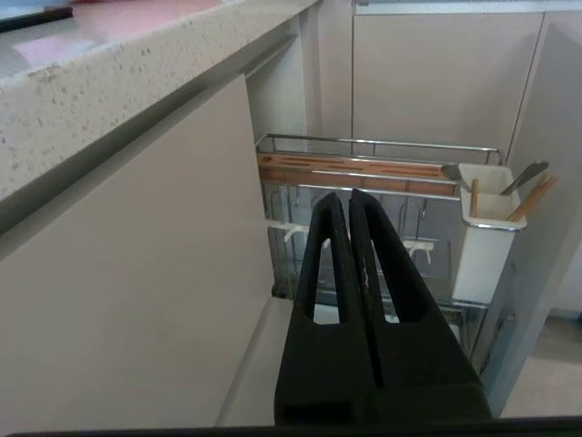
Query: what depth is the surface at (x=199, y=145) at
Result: Looks like 35.8 centimeters.
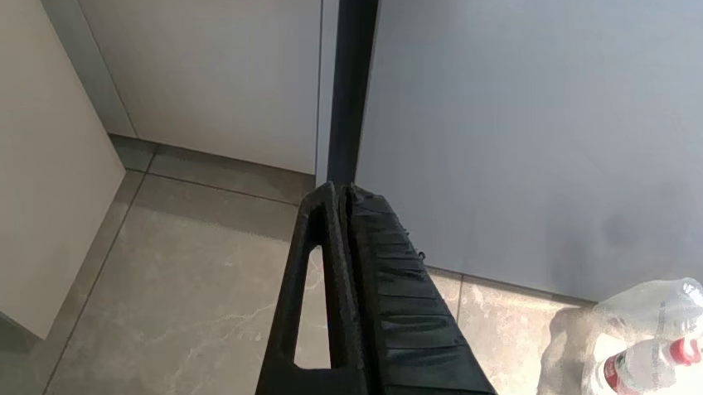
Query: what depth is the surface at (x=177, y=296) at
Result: Looks like 86.0 centimeters.
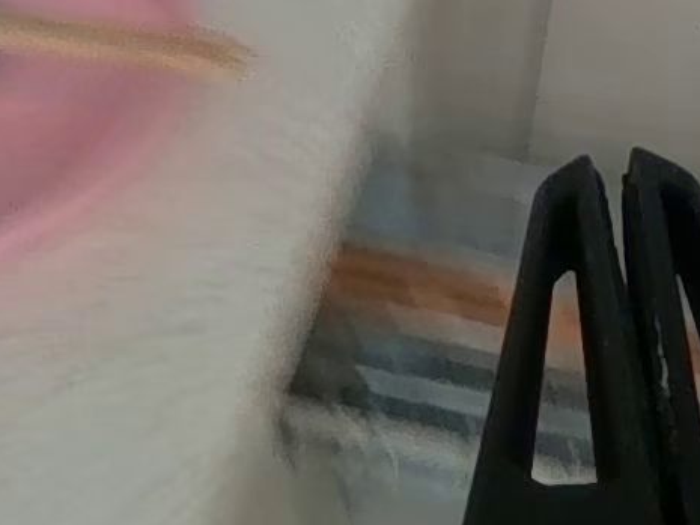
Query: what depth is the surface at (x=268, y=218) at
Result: Looks like 35.1 centimeters.
